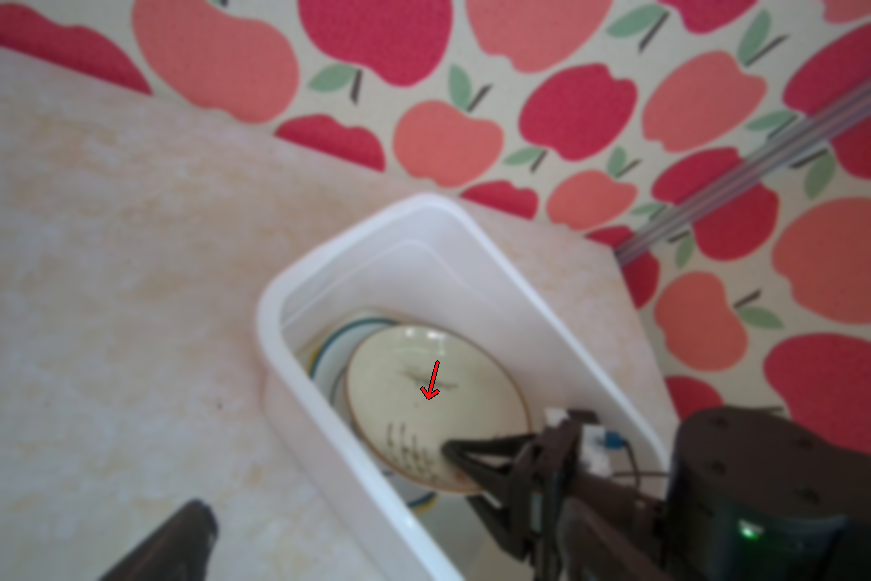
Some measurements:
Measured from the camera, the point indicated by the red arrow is 35.5 cm away.
